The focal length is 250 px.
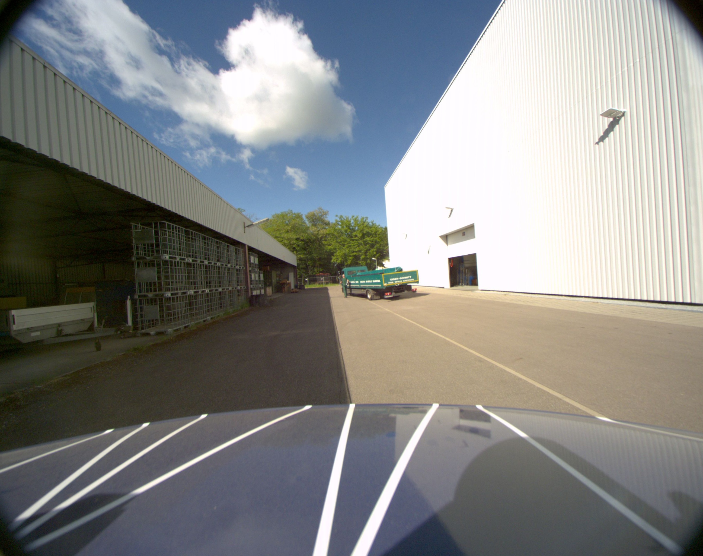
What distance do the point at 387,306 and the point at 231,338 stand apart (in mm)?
8369

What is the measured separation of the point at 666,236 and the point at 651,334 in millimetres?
3712

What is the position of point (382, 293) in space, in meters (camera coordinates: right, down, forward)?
(2.03, 0.85, 16.83)

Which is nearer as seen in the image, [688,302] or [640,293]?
[688,302]

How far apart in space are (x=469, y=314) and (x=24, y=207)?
17.4 m

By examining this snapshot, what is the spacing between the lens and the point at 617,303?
8.30 metres

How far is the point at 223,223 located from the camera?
39.2 feet

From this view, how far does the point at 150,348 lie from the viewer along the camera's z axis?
21.3ft

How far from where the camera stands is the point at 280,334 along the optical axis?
789 centimetres

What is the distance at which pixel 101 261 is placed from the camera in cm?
2108

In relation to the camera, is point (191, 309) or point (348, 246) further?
point (348, 246)

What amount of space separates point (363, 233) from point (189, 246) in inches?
1777

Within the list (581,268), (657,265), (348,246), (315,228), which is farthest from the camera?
(315,228)

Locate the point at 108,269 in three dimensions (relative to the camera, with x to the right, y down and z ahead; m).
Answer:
(-21.64, -1.02, 21.84)

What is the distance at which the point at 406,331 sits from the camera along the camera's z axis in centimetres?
745

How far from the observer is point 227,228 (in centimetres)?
1244

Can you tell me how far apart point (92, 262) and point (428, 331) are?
23589mm

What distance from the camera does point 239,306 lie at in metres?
14.8

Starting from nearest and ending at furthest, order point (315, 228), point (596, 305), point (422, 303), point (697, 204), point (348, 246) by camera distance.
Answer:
point (697, 204)
point (596, 305)
point (422, 303)
point (348, 246)
point (315, 228)

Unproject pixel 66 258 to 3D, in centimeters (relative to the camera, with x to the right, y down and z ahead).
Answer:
(-2037, -158, 1756)

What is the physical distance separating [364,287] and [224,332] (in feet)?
34.4

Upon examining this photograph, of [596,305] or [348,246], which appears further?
[348,246]

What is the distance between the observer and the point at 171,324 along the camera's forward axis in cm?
878
